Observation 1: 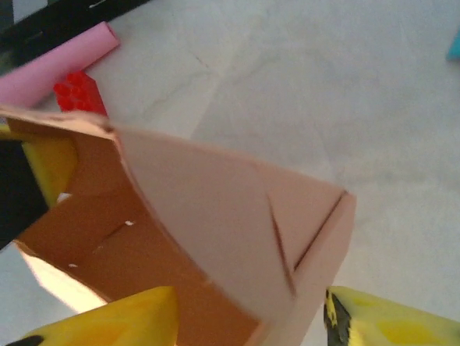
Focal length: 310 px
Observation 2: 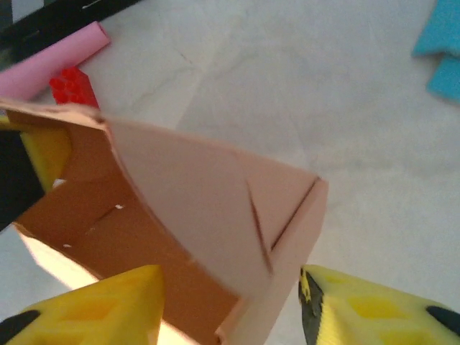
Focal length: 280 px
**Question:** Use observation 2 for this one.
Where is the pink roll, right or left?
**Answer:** left

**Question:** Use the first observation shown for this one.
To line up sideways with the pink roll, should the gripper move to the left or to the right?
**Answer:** left

